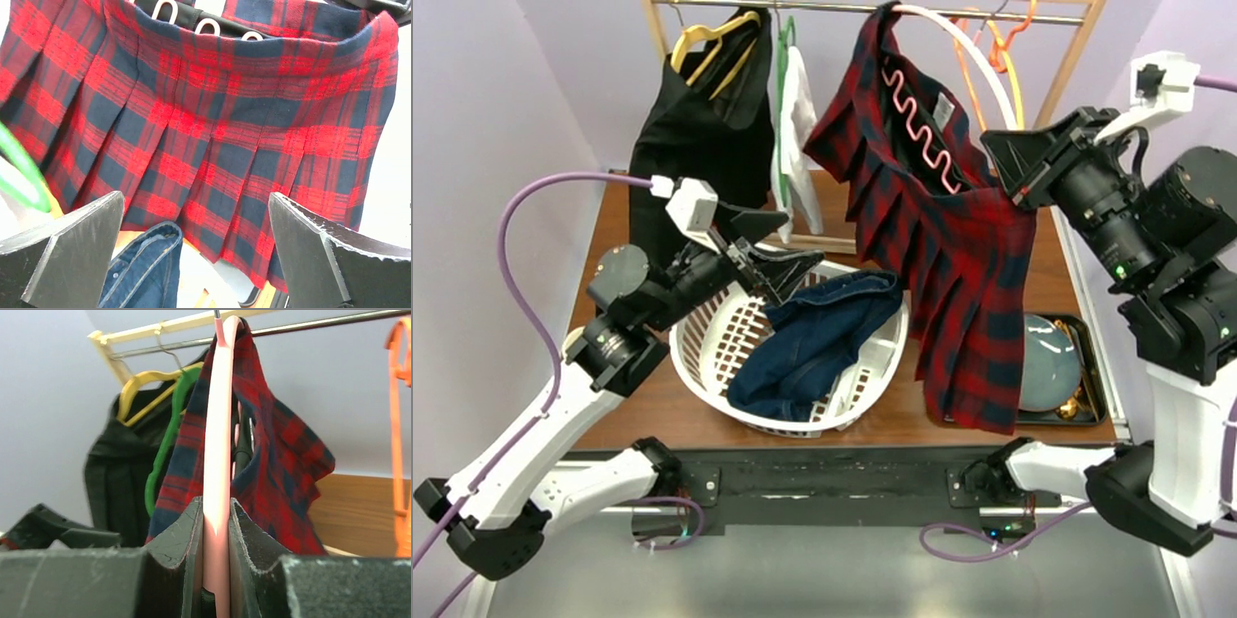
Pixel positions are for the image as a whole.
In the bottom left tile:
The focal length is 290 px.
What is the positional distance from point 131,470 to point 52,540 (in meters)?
0.239

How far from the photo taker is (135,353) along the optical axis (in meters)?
0.537

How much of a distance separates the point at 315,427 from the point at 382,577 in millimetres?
799

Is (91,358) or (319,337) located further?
(91,358)

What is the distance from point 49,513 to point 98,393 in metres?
0.621

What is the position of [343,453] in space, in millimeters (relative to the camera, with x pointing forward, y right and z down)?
(784, 386, -30)

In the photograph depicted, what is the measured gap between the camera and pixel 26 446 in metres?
0.767

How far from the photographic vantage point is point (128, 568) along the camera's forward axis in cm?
3.5

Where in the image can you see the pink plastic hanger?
(216, 435)

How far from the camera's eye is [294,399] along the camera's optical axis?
2.431ft

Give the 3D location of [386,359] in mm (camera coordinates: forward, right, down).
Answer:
(565, 370, -213)

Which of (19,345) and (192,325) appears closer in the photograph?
(192,325)

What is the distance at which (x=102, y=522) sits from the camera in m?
0.595

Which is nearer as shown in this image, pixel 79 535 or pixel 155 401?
pixel 79 535

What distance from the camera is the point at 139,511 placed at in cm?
63.9

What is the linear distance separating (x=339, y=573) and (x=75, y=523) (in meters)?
0.402

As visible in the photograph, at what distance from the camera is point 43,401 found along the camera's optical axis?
0.791m

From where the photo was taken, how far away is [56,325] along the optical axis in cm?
80.1
